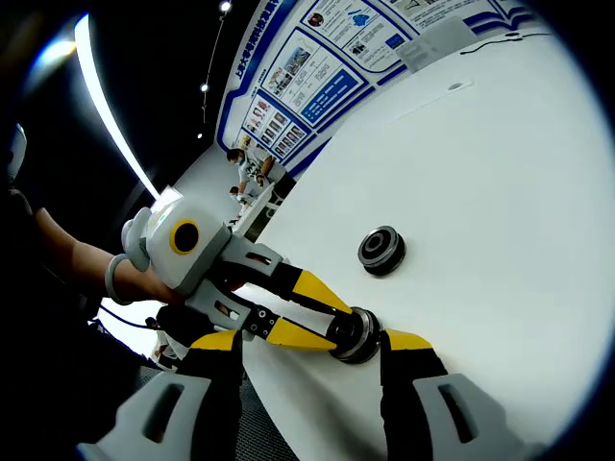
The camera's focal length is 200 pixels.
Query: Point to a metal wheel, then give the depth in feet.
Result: (356, 332), 0.4 feet
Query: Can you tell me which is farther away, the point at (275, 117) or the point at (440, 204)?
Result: The point at (275, 117)
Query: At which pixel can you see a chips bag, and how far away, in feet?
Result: Chips bag not found
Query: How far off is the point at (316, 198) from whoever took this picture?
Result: 1.5 feet
